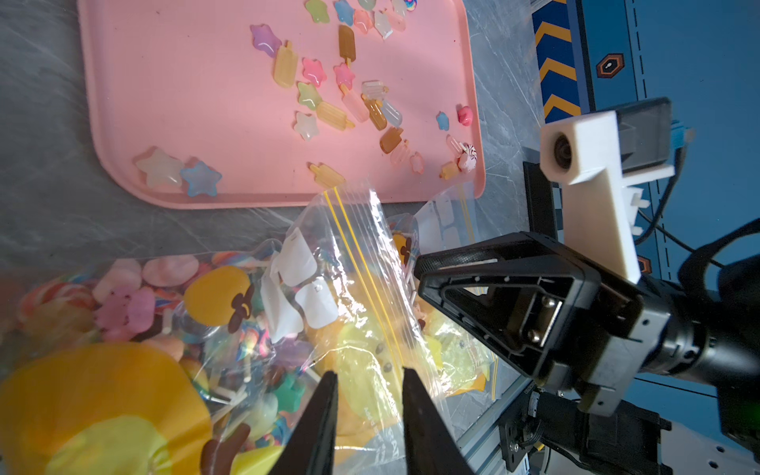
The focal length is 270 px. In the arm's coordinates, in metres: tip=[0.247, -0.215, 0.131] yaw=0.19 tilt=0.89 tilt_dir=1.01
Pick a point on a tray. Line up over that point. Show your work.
Tray: pixel (165, 102)
Going straight down, the gripper lands at: (288, 342)
Gap right in the image ≈ -0.065 m
Gap up in the image ≈ 0.130 m
Image right, in the arm's axes = (cos(yaw), sin(yaw)) = (cos(0.19), sin(0.19)) = (0.982, 0.189)
Image up, in the arm's axes = (-sin(yaw), cos(yaw)) = (-0.189, 0.982)
Move = gap right × image right + gap up × image up = -0.065 × (0.982, 0.189) + 0.130 × (-0.189, 0.982) = (-0.088, 0.115) m
New position = tip + move = (0.247, -0.215) + (-0.088, 0.115) = (0.159, -0.100) m
Length of the move = √((-0.088)² + 0.115²) = 0.145 m
Lined up before the move (within 0.02 m)? 0.145 ≥ 0.02, so no
